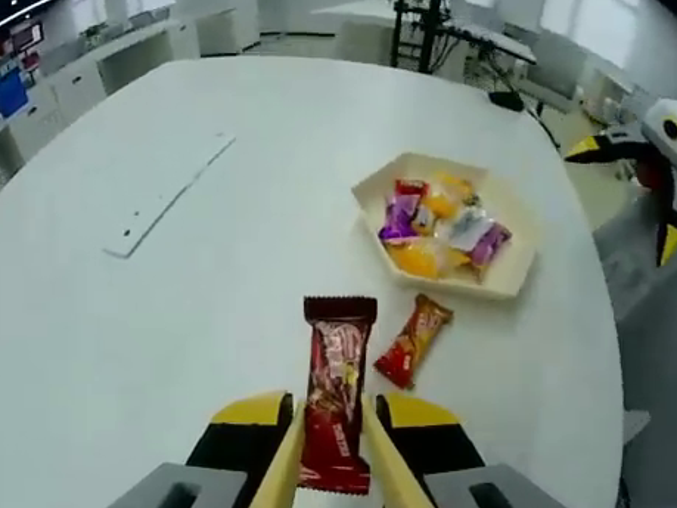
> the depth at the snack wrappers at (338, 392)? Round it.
About 13 cm.
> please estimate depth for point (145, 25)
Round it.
That's 275 cm.
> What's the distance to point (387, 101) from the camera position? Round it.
Approximately 56 cm.
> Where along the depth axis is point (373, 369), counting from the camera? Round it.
It's roughly 24 cm from the lens.
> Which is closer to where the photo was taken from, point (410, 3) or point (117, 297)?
Point (117, 297), I think.
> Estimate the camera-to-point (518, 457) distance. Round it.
Maybe 18 cm.
